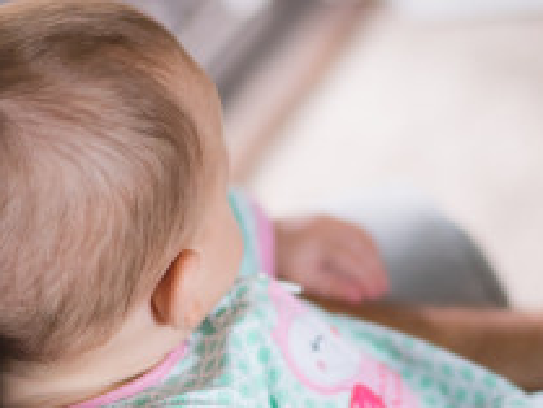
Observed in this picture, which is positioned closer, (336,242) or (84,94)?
(84,94)

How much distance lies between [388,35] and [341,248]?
4.40 feet

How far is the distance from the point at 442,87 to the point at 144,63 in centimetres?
149

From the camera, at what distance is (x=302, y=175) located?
2206 millimetres

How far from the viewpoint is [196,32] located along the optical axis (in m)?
2.50

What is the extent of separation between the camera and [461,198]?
6.93 feet

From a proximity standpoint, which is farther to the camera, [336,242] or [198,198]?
[336,242]

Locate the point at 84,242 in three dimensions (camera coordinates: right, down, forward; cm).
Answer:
(-11, 2, 88)

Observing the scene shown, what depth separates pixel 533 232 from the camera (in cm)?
204

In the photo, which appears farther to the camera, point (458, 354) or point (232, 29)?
point (232, 29)

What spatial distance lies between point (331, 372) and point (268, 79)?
139 centimetres

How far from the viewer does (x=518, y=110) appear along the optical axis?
226cm

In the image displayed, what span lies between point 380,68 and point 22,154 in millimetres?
1598

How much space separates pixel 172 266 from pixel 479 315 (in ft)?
1.20

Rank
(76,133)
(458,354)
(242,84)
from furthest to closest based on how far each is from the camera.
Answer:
(242,84), (458,354), (76,133)

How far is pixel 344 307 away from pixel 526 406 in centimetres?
17

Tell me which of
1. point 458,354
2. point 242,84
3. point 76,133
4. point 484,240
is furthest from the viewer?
point 242,84

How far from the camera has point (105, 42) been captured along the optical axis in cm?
90

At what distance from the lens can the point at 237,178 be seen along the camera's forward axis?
2.19 metres

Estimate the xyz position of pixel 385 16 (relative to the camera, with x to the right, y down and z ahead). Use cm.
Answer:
(20, -33, 255)

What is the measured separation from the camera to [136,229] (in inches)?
35.5

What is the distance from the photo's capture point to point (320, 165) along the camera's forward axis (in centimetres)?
222

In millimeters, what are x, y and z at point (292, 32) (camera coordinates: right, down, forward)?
(36, -299, 2513)
